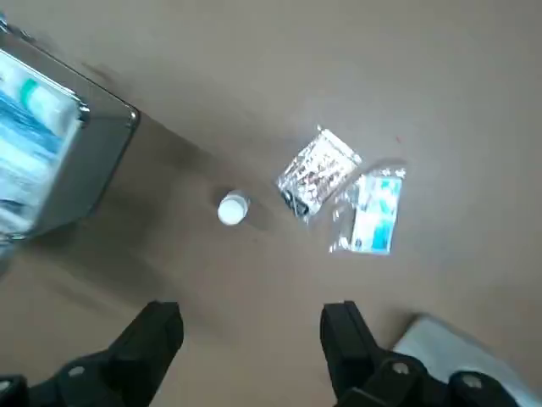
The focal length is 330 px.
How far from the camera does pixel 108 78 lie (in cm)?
42.9

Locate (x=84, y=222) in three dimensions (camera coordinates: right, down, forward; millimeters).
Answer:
(-273, 22, 470)

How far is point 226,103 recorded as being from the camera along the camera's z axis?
431 mm

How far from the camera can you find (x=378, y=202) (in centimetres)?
45.1

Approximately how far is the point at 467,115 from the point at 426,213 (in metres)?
0.137

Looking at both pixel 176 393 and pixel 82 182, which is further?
pixel 176 393

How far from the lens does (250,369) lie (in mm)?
512

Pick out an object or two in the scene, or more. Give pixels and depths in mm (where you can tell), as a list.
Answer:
- blue glove packet (371, 214): 455 mm
- clear swab packet (318, 174)
- small white medicine bottle (233, 209): 403 mm
- open metal medical kit (42, 144): 328 mm

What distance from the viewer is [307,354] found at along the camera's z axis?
50.3 cm

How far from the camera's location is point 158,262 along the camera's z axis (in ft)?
1.572

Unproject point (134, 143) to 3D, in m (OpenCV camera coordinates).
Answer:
(-0.190, -0.086, 0.445)

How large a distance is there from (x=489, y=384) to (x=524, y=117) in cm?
45.9

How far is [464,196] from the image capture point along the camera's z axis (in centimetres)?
44.6

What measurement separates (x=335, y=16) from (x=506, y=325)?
0.498m

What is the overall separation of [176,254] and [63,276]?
17.9 centimetres

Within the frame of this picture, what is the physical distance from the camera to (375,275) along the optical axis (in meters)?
0.473

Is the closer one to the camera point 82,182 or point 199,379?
point 82,182

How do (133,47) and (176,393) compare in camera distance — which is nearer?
(133,47)
